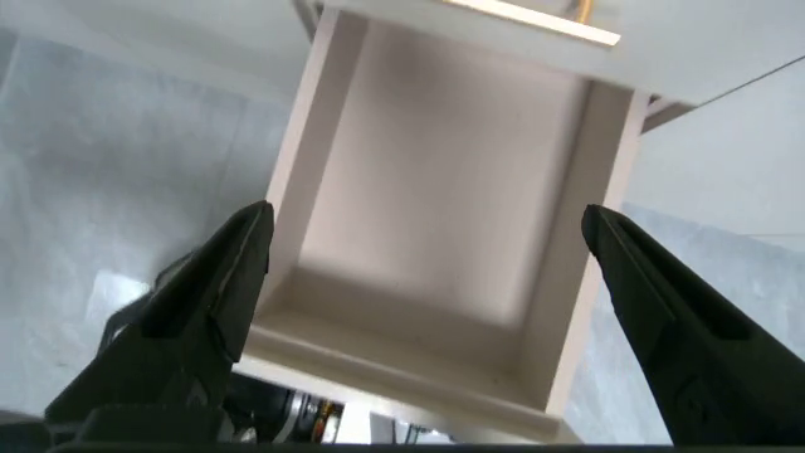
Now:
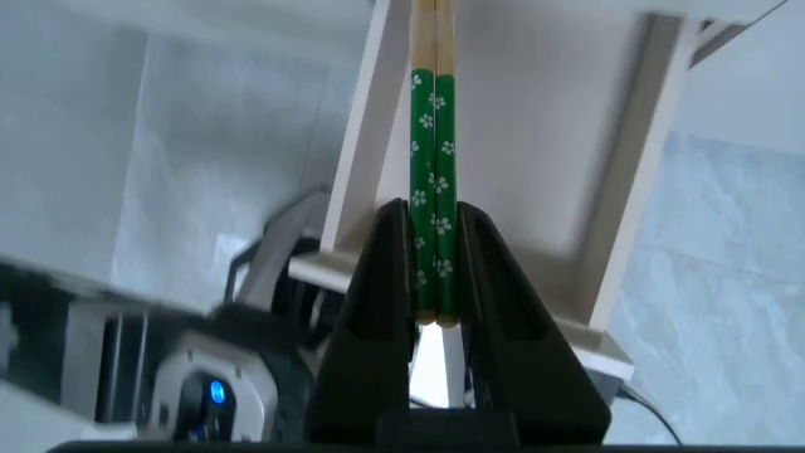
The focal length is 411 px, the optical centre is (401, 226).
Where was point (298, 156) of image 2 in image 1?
[204, 194]
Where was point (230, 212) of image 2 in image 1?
[112, 254]
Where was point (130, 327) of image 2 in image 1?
out of view
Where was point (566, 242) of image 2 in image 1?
[511, 308]
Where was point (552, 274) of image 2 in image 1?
[494, 343]
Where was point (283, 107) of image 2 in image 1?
[190, 138]
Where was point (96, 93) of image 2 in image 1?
out of view
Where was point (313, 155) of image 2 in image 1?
[223, 194]
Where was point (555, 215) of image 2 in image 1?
[498, 279]
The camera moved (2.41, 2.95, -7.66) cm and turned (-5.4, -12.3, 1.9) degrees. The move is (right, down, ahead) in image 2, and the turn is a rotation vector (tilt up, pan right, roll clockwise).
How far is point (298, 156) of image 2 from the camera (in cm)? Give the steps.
Same point in image 1: (204, 194)
Lens distortion: small
Without the rotation = (204, 194) rotated by (5.4, 12.3, -1.9) degrees = (301, 163)
Disparity in y = 163 - 156 = 7 px, too small to triangulate
Depth by eye ≈ 108.7 cm
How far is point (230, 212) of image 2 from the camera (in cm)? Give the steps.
Same point in image 1: (112, 254)
Lens distortion: small
Without the rotation = (112, 254) rotated by (5.4, 12.3, -1.9) degrees = (229, 221)
Disparity in y = 221 - 212 = 9 px, too small to triangulate
Depth by eye ≈ 118.8 cm
